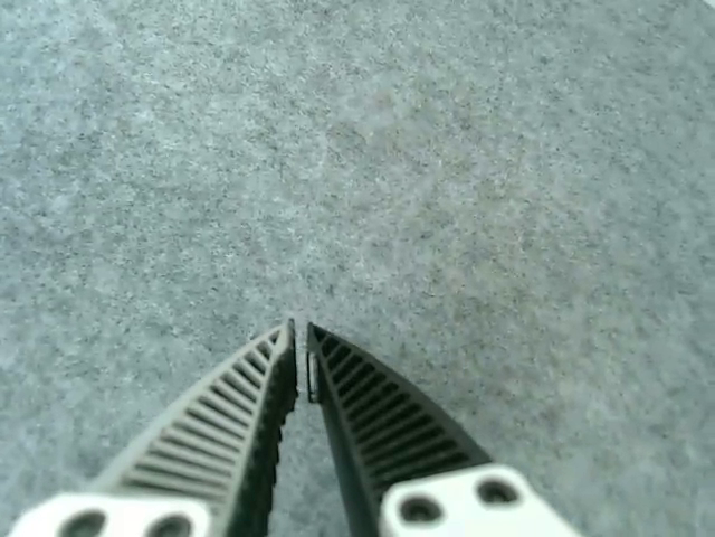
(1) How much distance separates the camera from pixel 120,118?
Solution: 7.2 inches
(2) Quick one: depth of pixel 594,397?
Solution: 7.5 inches
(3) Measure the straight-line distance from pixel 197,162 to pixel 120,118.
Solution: 1.2 inches
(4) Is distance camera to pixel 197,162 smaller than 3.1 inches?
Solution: nope
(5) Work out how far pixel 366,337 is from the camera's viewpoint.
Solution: 7.0 inches
